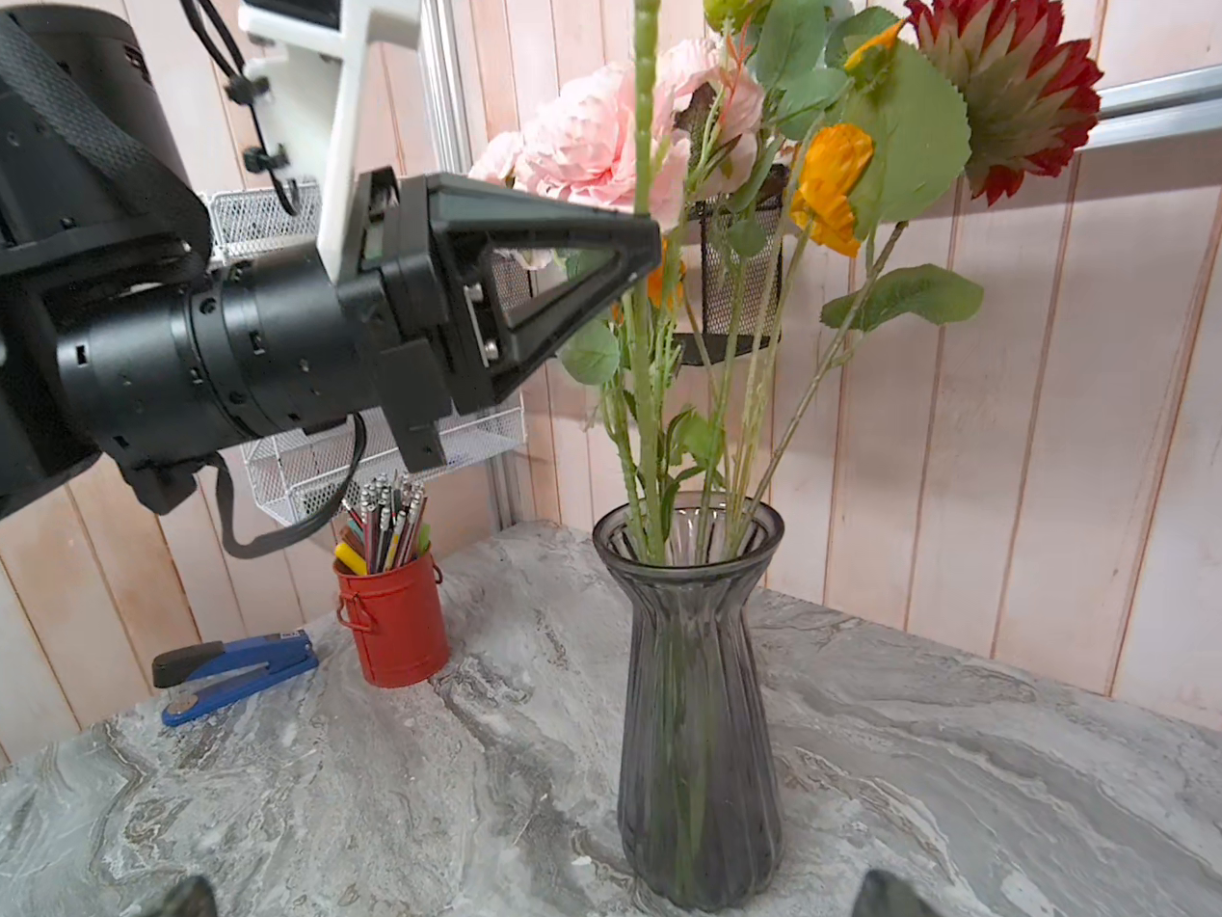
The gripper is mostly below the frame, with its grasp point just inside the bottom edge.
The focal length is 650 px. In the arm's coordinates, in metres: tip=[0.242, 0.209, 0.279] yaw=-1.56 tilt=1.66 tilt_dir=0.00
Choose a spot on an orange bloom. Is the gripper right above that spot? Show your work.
Orange bloom: pixel (837, 155)
Spot straight below the gripper: below the image
Gap right in the image ≈ 0.168 m
Gap up in the image ≈ 0.309 m
Image right, in the arm's axes = (cos(yaw), sin(yaw)) = (cos(-1.56), sin(-1.56)) = (0.011, -1.000)
Image up, in the arm's axes = (-sin(yaw), cos(yaw)) = (1.000, 0.011)
Move = gap right · image right + gap up · image up = 0.168 · (0.011, -1.000) + 0.309 · (1.000, 0.011) = (0.311, -0.165) m
Goal = tip + move = (0.242, 0.209) + (0.311, -0.165) = (0.553, 0.044) m
Distance to move = √(0.311² + (-0.165)²) = 0.352 m
Lined up (within 0.02 m)? 0.352 ≥ 0.02, so no
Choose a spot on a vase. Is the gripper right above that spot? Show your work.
Vase: pixel (696, 795)
Spot straight below the gripper: below the image
Gap right in the image ≈ 0.058 m
Gap up in the image ≈ 0.216 m
Image right, in the arm's axes = (cos(yaw), sin(yaw)) = (cos(-1.56), sin(-1.56)) = (0.011, -1.000)
Image up, in the arm's axes = (-sin(yaw), cos(yaw)) = (1.000, 0.011)
Move = gap right · image right + gap up · image up = 0.058 · (0.011, -1.000) + 0.216 · (1.000, 0.011) = (0.217, -0.056) m
Goal = tip + move = (0.242, 0.209) + (0.217, -0.056) = (0.459, 0.153) m
Distance to move = √(0.217² + (-0.056)²) = 0.224 m
Lined up (within 0.02 m)? 0.224 ≥ 0.02, so no
